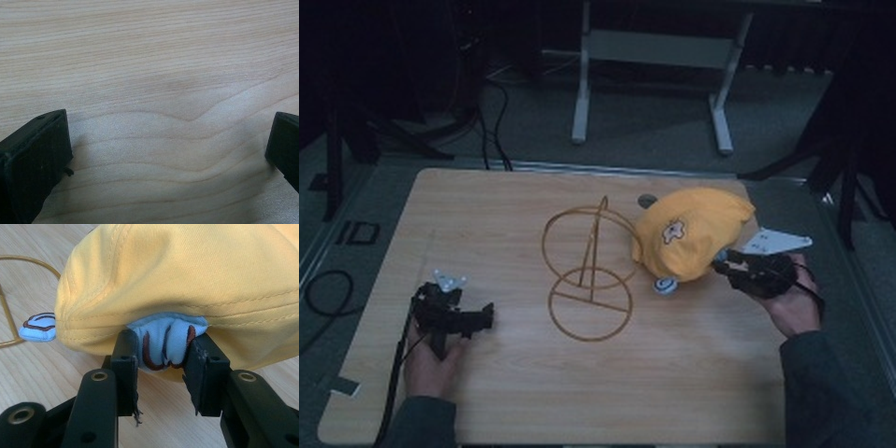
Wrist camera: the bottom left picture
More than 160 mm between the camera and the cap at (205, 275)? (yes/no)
no

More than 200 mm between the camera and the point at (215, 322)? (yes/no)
no

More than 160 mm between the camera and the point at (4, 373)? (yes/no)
yes

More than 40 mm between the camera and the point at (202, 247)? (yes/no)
yes

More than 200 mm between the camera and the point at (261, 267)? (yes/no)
no

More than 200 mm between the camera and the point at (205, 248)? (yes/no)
no

